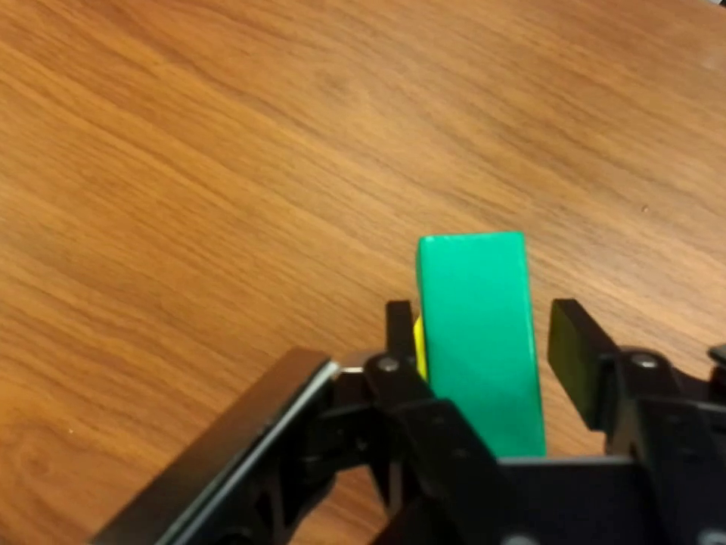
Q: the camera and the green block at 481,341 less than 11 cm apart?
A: Nope
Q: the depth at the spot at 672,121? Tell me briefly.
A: The camera is 23.8 cm from the spot at 672,121.
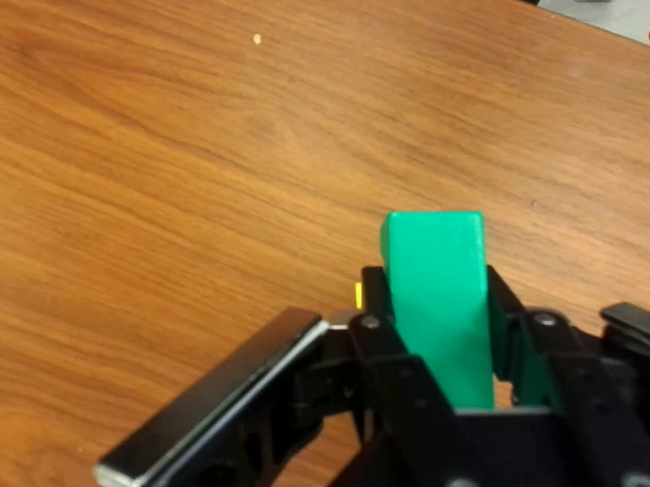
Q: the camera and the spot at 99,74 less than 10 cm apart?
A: Nope
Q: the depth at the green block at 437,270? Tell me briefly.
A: The camera is 15.2 cm from the green block at 437,270.
